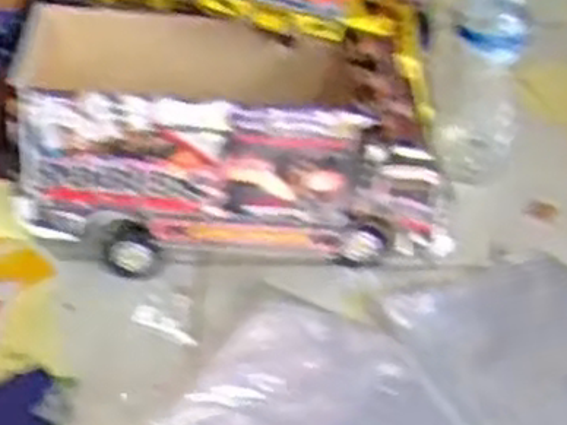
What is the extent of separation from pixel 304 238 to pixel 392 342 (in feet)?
0.343

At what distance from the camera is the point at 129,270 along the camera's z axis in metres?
0.831

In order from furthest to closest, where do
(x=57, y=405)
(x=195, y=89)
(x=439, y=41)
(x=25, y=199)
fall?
(x=439, y=41) → (x=195, y=89) → (x=25, y=199) → (x=57, y=405)

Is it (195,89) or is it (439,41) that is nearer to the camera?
(195,89)

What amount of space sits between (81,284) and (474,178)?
356mm

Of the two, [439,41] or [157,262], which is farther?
[439,41]

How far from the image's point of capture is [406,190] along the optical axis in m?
0.821

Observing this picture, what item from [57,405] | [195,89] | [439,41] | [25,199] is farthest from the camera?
[439,41]

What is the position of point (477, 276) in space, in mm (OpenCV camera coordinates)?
(155, 52, 857)

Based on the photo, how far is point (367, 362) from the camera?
774 mm

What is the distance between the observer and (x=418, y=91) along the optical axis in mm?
887

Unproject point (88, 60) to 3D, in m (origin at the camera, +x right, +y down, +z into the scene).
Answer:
(-0.164, -0.128, 0.867)

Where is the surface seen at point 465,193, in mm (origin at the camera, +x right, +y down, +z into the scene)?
(156, -16, 921)

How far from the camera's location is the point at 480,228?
899 mm

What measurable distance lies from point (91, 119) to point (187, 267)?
0.545 feet

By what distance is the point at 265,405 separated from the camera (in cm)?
73.7

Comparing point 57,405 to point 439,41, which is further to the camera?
point 439,41

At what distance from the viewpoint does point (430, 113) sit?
892 mm

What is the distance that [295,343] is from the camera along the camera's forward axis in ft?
2.562

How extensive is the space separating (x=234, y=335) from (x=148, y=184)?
0.131 metres

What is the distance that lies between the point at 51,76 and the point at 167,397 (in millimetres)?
305

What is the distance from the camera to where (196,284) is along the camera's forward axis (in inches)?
32.45

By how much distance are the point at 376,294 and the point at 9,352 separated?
289mm
